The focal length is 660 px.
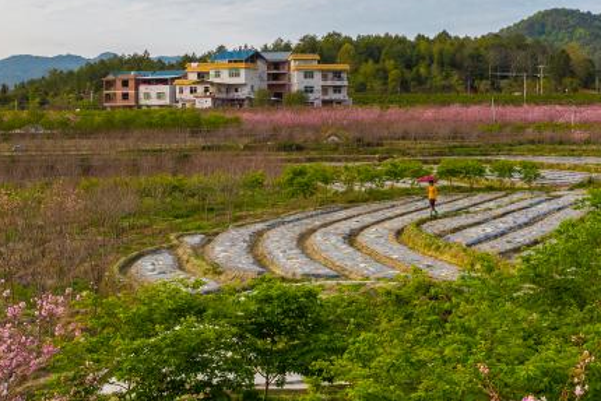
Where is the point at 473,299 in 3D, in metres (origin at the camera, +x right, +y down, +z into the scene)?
(2.20, 1.26, 8.41)

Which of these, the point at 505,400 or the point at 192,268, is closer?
the point at 505,400

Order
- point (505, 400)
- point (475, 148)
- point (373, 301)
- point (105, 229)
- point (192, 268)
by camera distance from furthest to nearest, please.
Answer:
point (475, 148), point (105, 229), point (192, 268), point (373, 301), point (505, 400)

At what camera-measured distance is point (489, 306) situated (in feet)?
24.9

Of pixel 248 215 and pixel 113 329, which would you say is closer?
pixel 113 329

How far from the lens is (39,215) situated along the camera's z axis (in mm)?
20153

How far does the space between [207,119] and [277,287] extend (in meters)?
37.9

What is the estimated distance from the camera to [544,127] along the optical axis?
137 feet

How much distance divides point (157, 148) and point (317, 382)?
3070cm

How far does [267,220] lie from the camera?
21.4 m

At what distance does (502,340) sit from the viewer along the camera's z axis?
250 inches

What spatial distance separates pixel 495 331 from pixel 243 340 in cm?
280

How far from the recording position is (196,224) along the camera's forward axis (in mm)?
20737

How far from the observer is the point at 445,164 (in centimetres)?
2616

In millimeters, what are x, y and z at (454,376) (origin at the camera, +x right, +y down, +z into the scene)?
(1239, 1398, 5338)

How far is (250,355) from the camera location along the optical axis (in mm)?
7771

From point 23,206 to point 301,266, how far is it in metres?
10.4

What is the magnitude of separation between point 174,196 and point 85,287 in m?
10.2

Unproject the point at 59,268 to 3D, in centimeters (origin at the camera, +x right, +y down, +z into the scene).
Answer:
(-516, 143, 1511)

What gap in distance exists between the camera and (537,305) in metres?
8.42

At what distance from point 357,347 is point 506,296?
2.55 m

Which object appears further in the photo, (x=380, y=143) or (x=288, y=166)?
(x=380, y=143)

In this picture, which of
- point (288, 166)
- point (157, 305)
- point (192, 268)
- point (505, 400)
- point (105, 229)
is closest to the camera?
point (505, 400)
